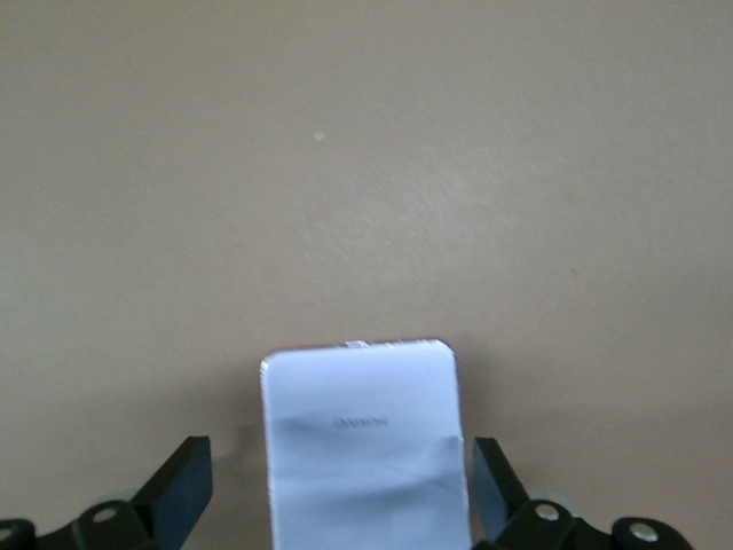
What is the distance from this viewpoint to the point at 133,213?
183 mm

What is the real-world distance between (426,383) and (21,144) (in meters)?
0.19

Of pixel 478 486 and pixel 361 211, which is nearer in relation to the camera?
pixel 478 486

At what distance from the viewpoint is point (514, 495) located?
0.375 ft

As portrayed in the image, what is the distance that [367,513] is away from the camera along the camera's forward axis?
0.528 ft

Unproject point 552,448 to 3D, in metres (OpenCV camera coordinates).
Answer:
(0.073, 0.068, 0.177)

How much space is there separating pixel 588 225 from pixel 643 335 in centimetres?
5.0

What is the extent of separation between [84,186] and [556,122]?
199 millimetres

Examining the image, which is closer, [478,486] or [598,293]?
[478,486]

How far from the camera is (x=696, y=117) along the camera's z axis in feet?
0.61

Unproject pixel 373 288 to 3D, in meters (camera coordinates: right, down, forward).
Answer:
(0.002, 0.003, 0.182)

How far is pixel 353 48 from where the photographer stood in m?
0.19

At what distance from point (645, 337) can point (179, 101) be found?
0.710 ft

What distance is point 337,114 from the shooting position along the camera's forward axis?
185 millimetres

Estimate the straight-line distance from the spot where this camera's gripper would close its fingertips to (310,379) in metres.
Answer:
0.03

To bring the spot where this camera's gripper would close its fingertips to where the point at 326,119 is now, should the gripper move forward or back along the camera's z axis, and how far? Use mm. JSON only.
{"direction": "forward", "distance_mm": 21}

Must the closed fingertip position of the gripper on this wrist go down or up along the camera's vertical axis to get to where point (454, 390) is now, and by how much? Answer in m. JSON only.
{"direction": "up", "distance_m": 0.022}

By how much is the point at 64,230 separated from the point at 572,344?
0.701 ft

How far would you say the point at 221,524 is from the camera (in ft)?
0.58

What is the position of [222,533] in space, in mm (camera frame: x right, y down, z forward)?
(-59, 101, 176)

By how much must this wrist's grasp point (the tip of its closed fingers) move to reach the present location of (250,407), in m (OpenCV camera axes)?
(-0.038, -0.011, 0.015)

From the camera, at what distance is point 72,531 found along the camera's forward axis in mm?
100

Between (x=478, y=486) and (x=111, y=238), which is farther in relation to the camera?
(x=111, y=238)

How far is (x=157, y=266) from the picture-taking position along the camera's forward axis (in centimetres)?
18.1

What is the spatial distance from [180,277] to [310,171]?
69mm
